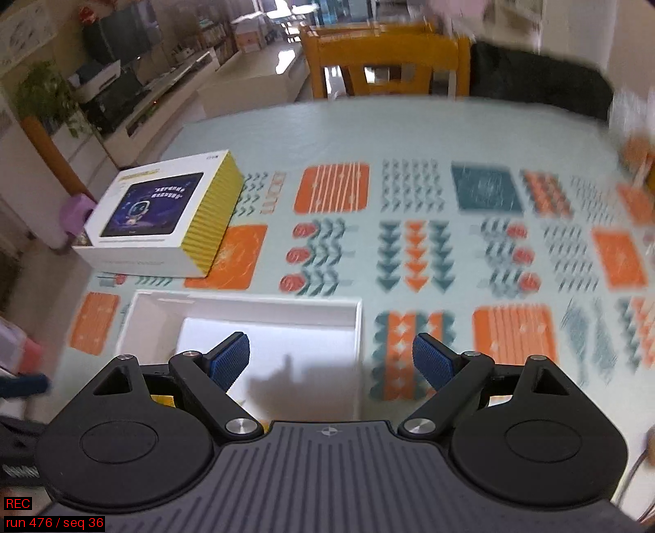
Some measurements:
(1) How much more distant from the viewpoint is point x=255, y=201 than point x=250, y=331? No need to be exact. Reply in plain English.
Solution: Close to 128 mm.
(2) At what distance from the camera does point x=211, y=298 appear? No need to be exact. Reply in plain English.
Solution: It's about 272 mm away.
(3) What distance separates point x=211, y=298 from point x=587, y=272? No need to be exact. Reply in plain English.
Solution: Close to 451 mm.
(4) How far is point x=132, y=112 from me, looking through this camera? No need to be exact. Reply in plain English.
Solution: I'd estimate 2018 mm.
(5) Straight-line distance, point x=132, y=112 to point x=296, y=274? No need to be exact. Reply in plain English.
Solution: Straight line: 2757 mm.
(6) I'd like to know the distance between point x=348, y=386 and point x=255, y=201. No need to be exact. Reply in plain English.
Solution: It comes to 299 mm.
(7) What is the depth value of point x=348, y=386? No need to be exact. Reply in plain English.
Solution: It's about 270 mm away.
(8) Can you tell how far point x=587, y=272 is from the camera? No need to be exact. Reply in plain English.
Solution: It's roughly 294 mm from the lens.
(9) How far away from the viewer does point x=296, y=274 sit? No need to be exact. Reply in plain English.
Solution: Roughly 359 mm from the viewpoint.
